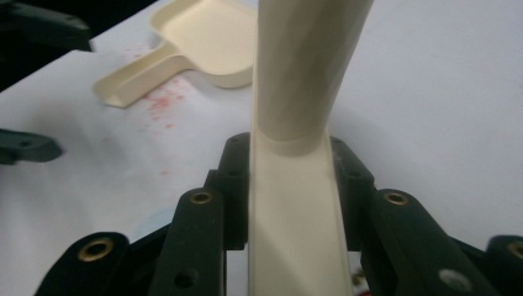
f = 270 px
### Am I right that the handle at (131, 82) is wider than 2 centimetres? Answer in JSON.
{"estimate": true}

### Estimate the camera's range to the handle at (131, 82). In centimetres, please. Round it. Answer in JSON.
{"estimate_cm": 24}

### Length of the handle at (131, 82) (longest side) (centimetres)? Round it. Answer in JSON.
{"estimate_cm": 8}

